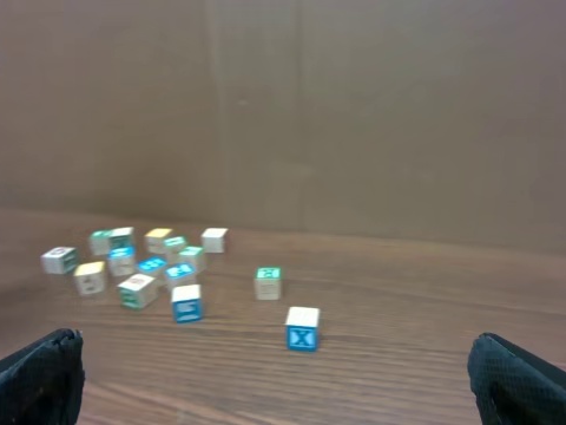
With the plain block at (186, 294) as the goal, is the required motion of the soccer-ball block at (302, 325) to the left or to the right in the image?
left
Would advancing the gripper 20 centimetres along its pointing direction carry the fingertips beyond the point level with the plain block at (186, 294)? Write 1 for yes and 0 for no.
0
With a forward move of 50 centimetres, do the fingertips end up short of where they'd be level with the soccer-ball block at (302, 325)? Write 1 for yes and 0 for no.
0
